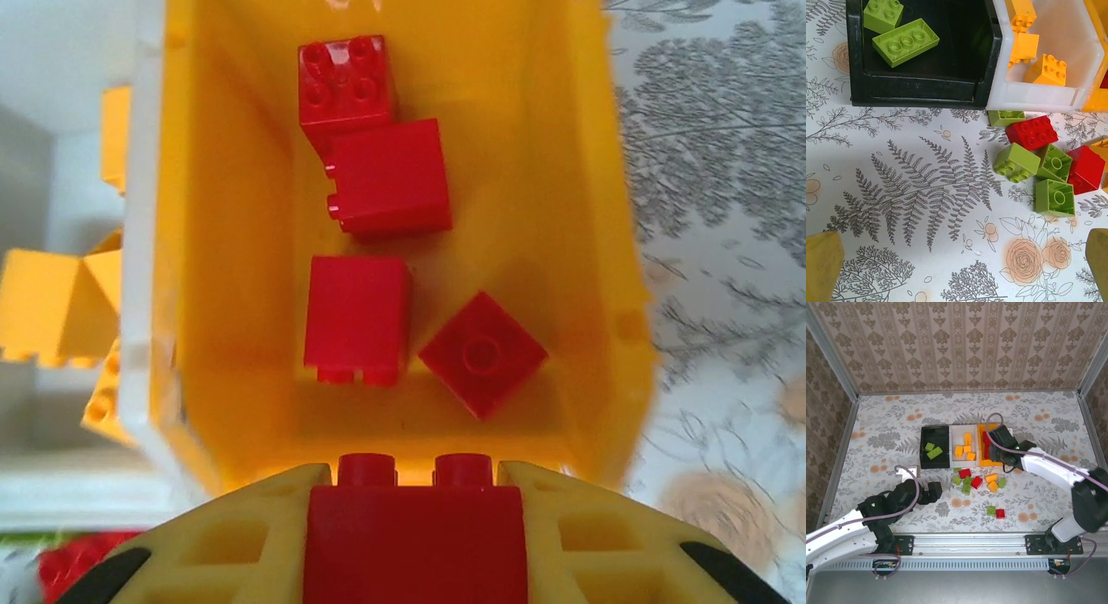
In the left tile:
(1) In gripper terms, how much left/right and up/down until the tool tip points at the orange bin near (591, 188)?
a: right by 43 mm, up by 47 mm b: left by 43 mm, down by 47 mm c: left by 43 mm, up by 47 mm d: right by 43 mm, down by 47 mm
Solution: a
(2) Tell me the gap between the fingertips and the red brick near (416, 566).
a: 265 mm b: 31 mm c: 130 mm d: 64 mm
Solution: b
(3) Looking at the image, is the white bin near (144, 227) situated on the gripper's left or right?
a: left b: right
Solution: a
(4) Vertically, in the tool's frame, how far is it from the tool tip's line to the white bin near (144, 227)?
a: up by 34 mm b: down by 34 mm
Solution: a
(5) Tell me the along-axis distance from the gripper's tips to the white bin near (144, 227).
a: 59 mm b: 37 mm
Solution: a
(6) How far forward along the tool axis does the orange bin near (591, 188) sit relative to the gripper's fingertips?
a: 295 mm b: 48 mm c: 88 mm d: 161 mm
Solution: b
